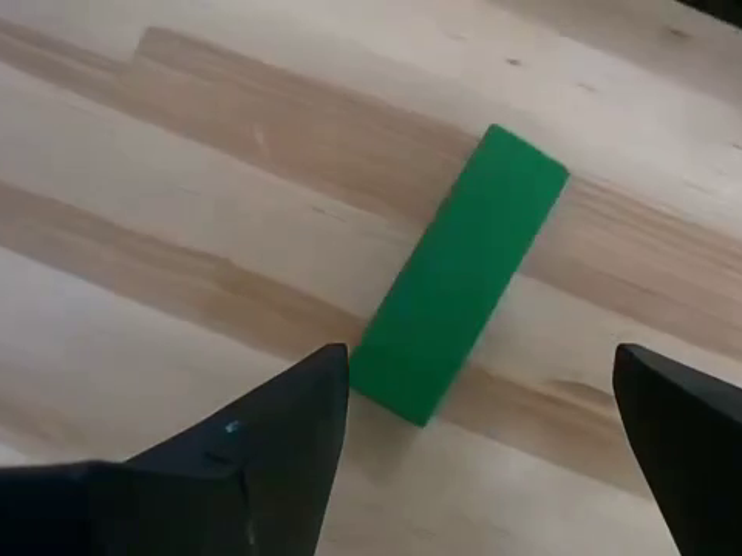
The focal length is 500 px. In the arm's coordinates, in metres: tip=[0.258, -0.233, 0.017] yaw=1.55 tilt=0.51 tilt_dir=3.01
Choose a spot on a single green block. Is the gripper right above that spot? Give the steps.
Single green block: pixel (459, 298)
Spot straight below the gripper: (476, 361)
Error right in the image ≈ -0.005 m
Error up in the image ≈ 0.017 m
Image right, in the arm's axes = (cos(yaw), sin(yaw)) = (cos(1.55), sin(1.55)) = (0.021, 1.000)
Image up, in the arm's axes = (-sin(yaw), cos(yaw)) = (-1.000, 0.021)
Move = error right * image right + error up * image up = -0.005 * (0.021, 1.000) + 0.017 * (-1.000, 0.021) = (-0.017, -0.005) m
Target = tip + move = (0.258, -0.233) + (-0.017, -0.005) = (0.241, -0.238) m
Length of the move = sqrt((-0.017)^2 + (-0.005)^2) = 0.018 m
Lined up (within 0.02 m)? 0.018 < 0.02, so yes
